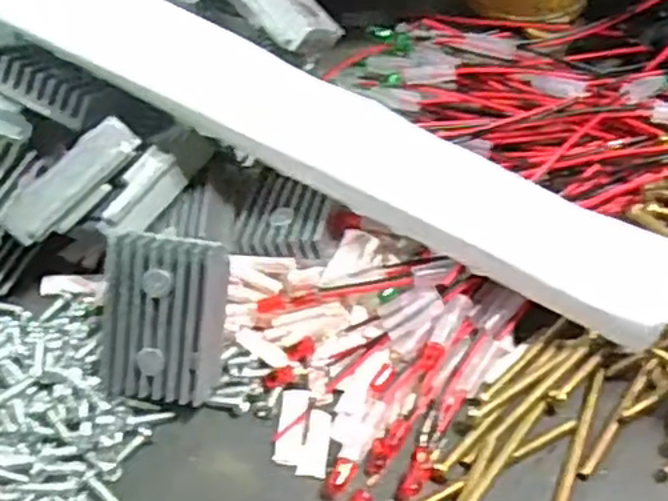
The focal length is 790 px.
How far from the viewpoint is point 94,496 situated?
0.223 meters

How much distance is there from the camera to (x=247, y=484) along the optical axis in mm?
227

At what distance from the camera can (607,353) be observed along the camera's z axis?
0.235m

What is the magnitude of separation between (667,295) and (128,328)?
15.1cm

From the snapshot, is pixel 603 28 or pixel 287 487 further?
pixel 603 28

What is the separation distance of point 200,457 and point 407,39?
0.564 ft

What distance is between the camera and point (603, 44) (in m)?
0.308

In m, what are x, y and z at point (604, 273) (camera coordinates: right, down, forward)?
(0.077, 0.007, 0.222)

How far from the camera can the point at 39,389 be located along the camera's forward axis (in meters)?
0.239

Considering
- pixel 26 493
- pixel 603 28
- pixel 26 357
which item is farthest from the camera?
pixel 603 28

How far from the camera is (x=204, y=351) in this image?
0.747ft

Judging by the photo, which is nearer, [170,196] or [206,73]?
[206,73]

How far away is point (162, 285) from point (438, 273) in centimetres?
8.0

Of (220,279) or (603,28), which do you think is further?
(603,28)

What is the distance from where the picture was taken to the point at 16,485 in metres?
0.221

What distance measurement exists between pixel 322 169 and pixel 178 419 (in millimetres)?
85

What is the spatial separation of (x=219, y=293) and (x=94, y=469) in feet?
0.195

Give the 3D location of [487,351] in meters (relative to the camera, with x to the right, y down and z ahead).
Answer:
(0.046, 0.030, 0.235)

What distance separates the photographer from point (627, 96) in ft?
0.877

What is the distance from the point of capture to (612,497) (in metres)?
0.215

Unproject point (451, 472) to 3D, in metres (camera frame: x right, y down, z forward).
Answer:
(0.033, 0.062, 0.222)

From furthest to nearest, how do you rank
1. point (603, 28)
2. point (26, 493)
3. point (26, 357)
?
point (603, 28)
point (26, 357)
point (26, 493)
